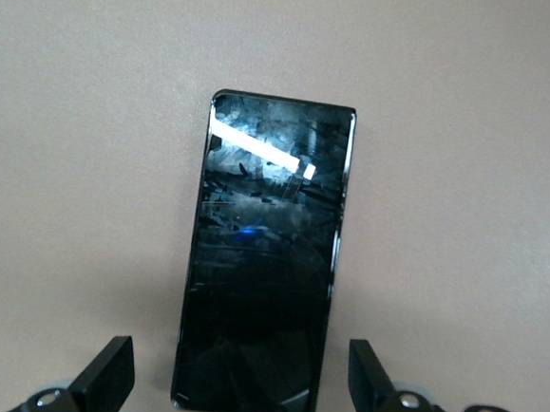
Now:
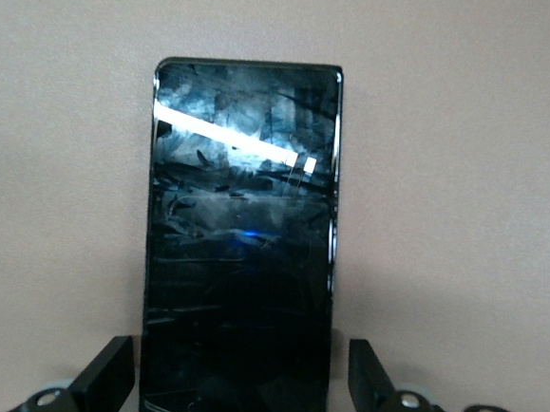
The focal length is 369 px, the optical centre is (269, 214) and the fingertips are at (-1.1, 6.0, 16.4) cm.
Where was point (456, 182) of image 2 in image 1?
[436, 205]
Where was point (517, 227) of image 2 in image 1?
[480, 245]
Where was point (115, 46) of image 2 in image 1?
[180, 75]
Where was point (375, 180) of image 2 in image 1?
[373, 198]
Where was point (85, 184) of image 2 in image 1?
[146, 180]
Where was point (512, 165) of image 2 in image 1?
[480, 195]
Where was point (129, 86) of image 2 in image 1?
[188, 107]
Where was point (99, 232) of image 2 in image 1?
[153, 219]
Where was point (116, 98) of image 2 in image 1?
[176, 115]
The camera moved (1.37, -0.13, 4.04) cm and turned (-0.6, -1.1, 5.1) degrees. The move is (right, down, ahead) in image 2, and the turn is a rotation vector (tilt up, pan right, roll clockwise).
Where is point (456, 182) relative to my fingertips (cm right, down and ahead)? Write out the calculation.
In image 1: (436, 205)
Lens distortion: small
With the camera's turn undone = (436, 205) rotated by (0.6, 1.1, -5.1) degrees = (443, 186)
Shift in x = 443 − 456 = -13 px
Pixels from centre = 443 − 269 = 174 px
Depth = (focal length × move right − pixels from centre × move ahead) / shift = (369 × 1.37 − 174 × 4.04) / (-13) = (505.53 − 702.96) / (-13) = -197.43 / (-13) = 15.2 cm
Right of the camera = (x − centre x) × depth / focal length = (456 − 269) × 15.2 / 369 = 7.7 cm
Down from the camera = (y − centre y) × depth / focal length = (182 − 214) × 15.2 / 369 = -1.3 cm
From the fingertips = (right, down, depth) − fingertips = (7.7, -1.3, 15.2) − (-1.1, 6.0, 16.4) = (8.8, -7.3, -1.2) cm
Would closing now pinch that exact spot? no
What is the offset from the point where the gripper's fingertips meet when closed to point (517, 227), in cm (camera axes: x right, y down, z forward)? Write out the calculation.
In image 1: (480, 245)
Lens distortion: small
With the camera's turn undone = (480, 245) rotated by (0.6, 1.1, -5.1) degrees = (491, 222)
Shift in x = 491 − 517 = -26 px
Pixels from centre = 491 − 269 = 222 px
Depth = (focal length × move right − pixels from centre × move ahead) / shift = (369 × 1.37 − 222 × 4.04) / (-26) = (505.53 − 896.88) / (-26) = -391.35 / (-26) = 15.1 cm
Right of the camera = (x − centre x) × depth / focal length = (517 − 269) × 15.1 / 369 = 10.1 cm
Down from the camera = (y − centre y) × depth / focal length = (227 − 214) × 15.1 / 369 = 0.5 cm
From the fingertips = (right, down, depth) − fingertips = (10.1, 0.5, 15.1) − (-1.1, 6.0, 16.4) = (11.2, -5.5, -1.3) cm
Would closing now pinch that exact spot? no
